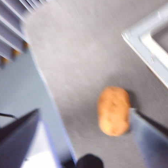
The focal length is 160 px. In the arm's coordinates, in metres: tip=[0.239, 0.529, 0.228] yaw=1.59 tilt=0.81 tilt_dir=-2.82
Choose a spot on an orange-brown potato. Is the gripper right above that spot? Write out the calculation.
Orange-brown potato: pixel (114, 110)
Going straight down, the gripper lands at: (114, 131)
Offset right in the image: about 0.003 m
Offset up in the image: about 0.034 m
Image right, in the arm's axes = (cos(yaw), sin(yaw)) = (cos(1.59), sin(1.59)) = (-0.019, 1.000)
Image up, in the arm's axes = (-sin(yaw), cos(yaw)) = (-1.000, -0.019)
Move = offset right * image right + offset up * image up = 0.003 * (-0.019, 1.000) + 0.034 * (-1.000, -0.019) = (-0.034, 0.002) m
Target = tip + move = (0.239, 0.529) + (-0.034, 0.002) = (0.205, 0.531) m
Length of the move = sqrt((-0.034)^2 + 0.002^2) = 0.034 m
Lined up (within 0.02 m)? 0.034 >= 0.02, so no
